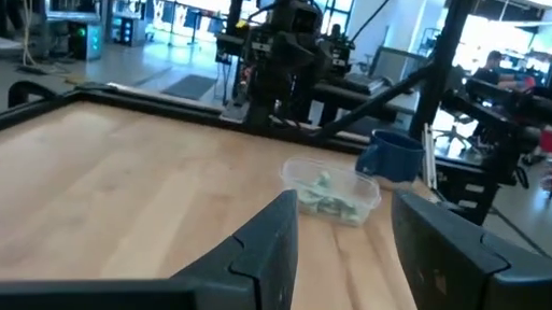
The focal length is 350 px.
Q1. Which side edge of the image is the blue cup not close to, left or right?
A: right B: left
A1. B: left

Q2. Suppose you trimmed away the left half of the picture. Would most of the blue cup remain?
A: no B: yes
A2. B: yes

